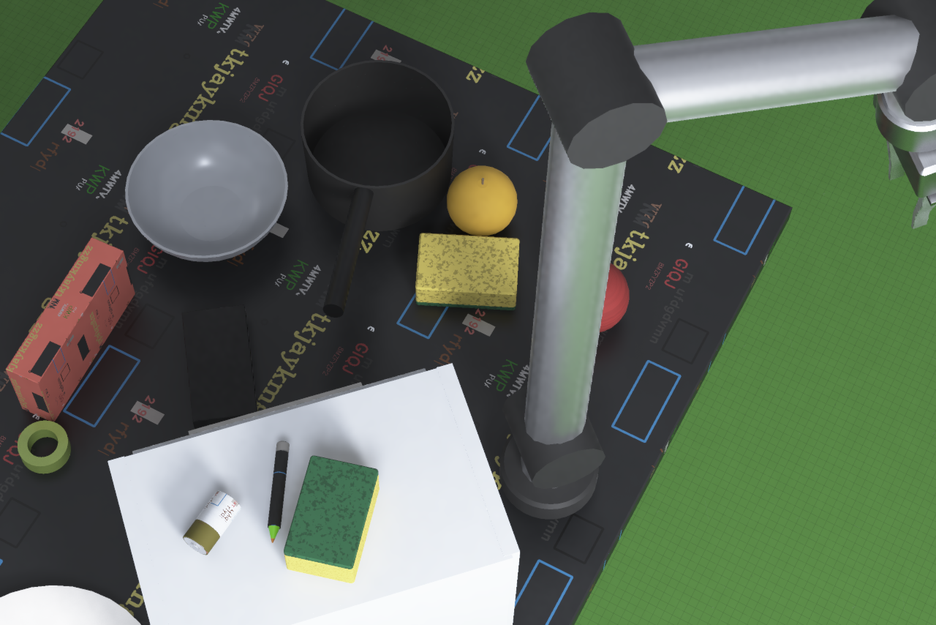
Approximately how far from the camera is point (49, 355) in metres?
2.04

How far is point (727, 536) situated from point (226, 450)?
4.871ft

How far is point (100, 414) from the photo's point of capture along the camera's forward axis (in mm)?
2114

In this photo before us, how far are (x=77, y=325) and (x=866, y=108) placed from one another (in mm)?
1822

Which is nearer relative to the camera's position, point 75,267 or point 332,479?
point 332,479

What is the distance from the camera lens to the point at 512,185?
7.199 feet

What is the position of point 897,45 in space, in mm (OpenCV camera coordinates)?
(332, -206, 1525)

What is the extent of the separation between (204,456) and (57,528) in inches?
14.88

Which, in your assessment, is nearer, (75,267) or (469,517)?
(469,517)

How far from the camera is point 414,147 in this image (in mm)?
2276

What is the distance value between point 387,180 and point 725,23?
145.0 cm

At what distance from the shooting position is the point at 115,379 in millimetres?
2134

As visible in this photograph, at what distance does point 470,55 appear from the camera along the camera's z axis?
350.4cm

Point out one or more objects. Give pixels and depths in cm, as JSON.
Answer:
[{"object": "sponge", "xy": [467, 271], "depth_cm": 216.0}, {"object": "battery", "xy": [211, 522], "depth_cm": 168.5}]

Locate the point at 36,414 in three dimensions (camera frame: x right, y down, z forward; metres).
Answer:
(-0.461, 0.109, 2.111)

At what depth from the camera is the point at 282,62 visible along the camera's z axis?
91.93 inches

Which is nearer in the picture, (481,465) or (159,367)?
(481,465)

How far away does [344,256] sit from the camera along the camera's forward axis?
2080 mm
